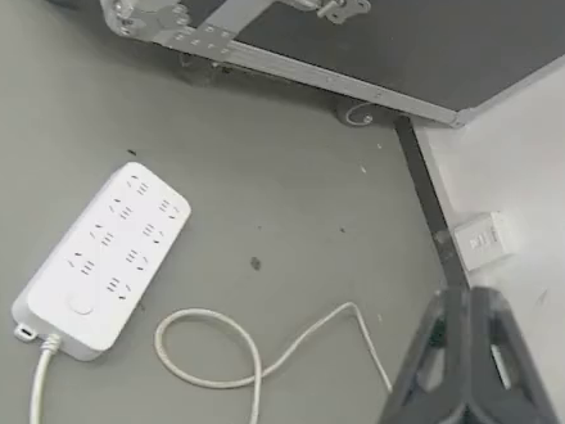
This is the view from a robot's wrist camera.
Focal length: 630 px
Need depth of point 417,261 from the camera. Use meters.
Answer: It's roughly 1.209 meters from the lens.
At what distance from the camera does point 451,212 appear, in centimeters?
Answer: Close to 131.7 centimeters.
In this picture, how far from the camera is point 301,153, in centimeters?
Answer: Estimated at 114.0 centimeters.
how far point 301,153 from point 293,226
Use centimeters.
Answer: I'd say 16.5 centimeters.
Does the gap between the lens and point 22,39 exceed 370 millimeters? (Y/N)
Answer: Y.
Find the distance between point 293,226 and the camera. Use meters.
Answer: Estimated at 1.033 meters.
